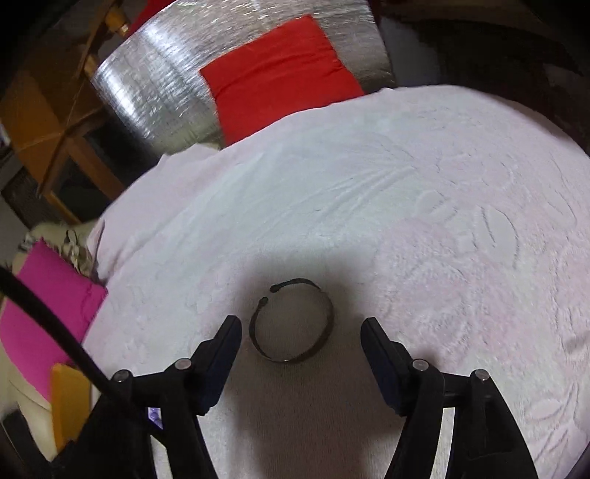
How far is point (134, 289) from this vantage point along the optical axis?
29.4 centimetres

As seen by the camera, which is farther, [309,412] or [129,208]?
[129,208]

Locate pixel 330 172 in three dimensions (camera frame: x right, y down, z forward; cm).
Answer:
(3.6, -9.6, 23.5)

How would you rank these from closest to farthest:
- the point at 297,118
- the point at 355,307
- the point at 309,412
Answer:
1. the point at 309,412
2. the point at 355,307
3. the point at 297,118

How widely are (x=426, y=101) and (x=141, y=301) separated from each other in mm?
556

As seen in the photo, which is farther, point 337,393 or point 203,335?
point 203,335

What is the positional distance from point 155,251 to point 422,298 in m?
0.387

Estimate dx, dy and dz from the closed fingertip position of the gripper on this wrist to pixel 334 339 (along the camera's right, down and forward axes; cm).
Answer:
(2.1, 1.3, 0.5)

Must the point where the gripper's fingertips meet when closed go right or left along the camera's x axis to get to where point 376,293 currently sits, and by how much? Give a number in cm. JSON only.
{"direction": "right", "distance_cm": 4.9}

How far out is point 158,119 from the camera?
0.626 m

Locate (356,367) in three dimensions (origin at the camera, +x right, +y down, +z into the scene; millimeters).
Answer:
(34, 63, 118)

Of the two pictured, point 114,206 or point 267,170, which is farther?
point 114,206

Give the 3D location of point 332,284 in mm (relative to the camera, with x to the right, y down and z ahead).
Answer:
(24, 17, 156)

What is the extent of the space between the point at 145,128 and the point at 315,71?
682mm

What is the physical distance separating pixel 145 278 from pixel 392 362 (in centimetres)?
35.5

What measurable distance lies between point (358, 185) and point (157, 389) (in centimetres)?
21.5

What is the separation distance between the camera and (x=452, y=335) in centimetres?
10.3

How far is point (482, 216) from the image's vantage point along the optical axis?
13.2 centimetres

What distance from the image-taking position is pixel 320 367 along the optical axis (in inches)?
4.99

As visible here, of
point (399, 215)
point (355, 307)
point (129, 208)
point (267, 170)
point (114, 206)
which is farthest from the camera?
point (114, 206)

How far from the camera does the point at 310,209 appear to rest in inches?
8.26

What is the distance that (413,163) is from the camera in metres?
0.194

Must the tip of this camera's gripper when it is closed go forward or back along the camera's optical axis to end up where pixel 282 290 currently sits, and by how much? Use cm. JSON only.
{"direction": "forward", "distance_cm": 4.2}

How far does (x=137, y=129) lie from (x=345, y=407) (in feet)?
3.452

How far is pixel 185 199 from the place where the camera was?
38.2cm

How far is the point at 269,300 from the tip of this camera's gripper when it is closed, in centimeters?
4.8

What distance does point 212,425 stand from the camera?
0.419 ft
